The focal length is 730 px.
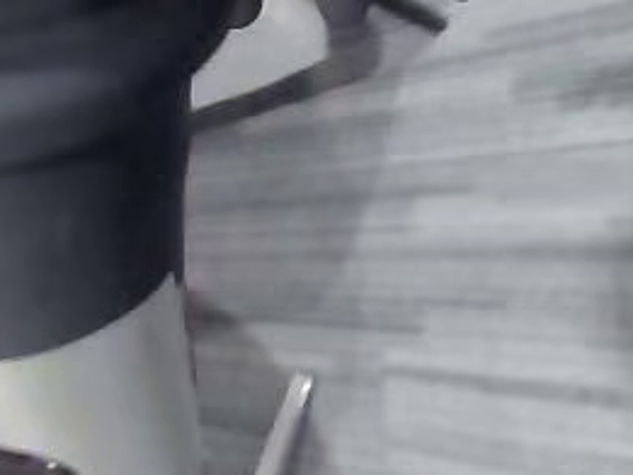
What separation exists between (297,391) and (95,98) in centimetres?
77.9

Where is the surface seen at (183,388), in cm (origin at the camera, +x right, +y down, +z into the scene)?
(-1.3, 1.4, 7.3)

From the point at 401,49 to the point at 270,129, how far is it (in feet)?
0.608

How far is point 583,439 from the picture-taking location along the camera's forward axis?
2.097 feet

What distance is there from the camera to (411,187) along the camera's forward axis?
2.402 feet

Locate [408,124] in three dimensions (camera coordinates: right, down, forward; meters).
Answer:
(0.092, -0.115, 0.734)

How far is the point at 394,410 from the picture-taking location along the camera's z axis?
0.744m

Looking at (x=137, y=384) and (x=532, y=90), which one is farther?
(x=532, y=90)

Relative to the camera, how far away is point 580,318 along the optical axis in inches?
25.14

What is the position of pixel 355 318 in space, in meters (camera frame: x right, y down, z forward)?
(0.039, 0.079, 0.771)

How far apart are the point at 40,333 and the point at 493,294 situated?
650mm

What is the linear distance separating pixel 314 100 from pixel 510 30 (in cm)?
22.6

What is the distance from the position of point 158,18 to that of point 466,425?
68.7 centimetres

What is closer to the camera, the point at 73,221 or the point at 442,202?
the point at 73,221

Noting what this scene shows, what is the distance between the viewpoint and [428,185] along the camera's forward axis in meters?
0.721

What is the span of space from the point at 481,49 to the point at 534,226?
17.2cm

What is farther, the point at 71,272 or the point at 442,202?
the point at 442,202

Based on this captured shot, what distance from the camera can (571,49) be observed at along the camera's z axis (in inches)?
25.24

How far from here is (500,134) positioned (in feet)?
2.223

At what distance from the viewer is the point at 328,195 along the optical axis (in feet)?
2.595

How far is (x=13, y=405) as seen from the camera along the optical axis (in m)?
0.062
